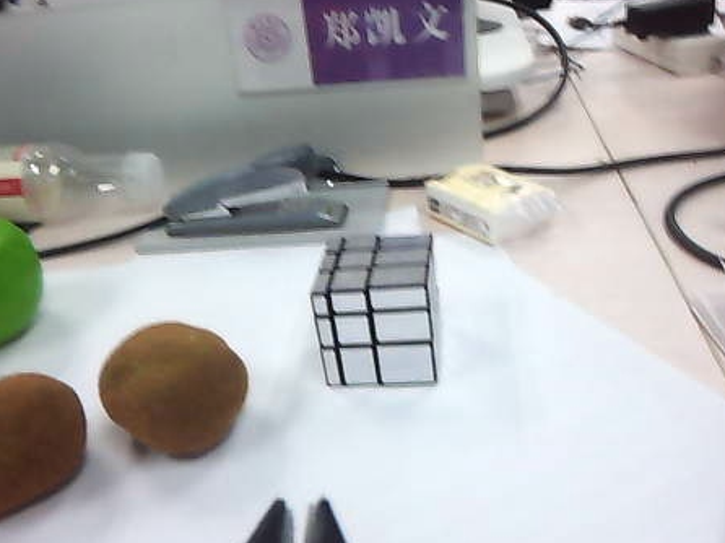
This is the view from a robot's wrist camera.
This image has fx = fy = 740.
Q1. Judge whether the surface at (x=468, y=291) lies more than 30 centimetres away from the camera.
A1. Yes

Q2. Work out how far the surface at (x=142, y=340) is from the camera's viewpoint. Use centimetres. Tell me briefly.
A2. In camera coordinates, the surface at (x=142, y=340) has a depth of 35.2 centimetres.

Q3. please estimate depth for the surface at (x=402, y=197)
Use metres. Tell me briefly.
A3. The surface at (x=402, y=197) is at a depth of 0.580 metres.

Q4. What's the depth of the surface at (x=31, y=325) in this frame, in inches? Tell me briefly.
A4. Along the camera's viewing axis, the surface at (x=31, y=325) is 18.8 inches out.

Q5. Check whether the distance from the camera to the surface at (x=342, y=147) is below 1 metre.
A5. Yes

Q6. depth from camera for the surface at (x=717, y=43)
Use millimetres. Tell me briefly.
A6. The surface at (x=717, y=43) appears at a camera distance of 760 millimetres.

